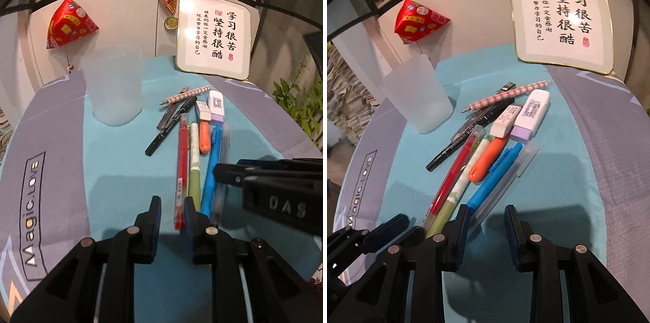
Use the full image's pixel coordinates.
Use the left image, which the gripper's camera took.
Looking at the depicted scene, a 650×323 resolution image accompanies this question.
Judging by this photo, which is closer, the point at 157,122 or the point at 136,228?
the point at 136,228

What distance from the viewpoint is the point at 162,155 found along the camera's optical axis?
0.558ft

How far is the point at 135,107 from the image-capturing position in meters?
0.200

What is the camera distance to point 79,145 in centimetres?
17.8

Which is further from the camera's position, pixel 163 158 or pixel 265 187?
pixel 163 158

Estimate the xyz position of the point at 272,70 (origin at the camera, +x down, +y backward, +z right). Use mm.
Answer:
(-506, -560, 591)

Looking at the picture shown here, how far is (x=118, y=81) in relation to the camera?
0.151 meters

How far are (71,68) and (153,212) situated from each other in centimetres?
55.9

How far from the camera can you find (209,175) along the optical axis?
15.0cm

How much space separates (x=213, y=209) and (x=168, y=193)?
4.6 cm

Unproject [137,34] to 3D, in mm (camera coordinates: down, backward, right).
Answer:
(-505, -451, -110)

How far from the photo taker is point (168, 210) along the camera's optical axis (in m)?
0.133

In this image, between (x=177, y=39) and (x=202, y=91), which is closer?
(x=202, y=91)

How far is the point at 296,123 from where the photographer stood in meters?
0.231

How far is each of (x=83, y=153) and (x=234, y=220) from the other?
18.3 cm

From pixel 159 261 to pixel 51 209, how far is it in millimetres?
121

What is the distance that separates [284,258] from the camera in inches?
3.70
